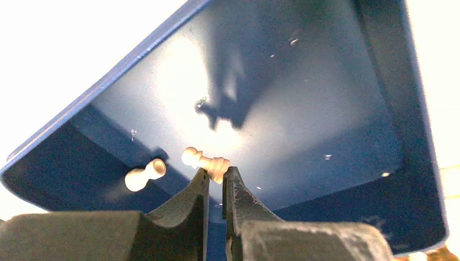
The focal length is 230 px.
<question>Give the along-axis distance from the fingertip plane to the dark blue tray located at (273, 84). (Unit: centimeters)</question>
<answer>2.9 cm</answer>
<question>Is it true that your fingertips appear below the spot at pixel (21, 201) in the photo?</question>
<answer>no</answer>
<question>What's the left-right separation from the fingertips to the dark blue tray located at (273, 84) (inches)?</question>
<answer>right: 1.2 in</answer>
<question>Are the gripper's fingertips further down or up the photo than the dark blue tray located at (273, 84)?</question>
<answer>down</answer>
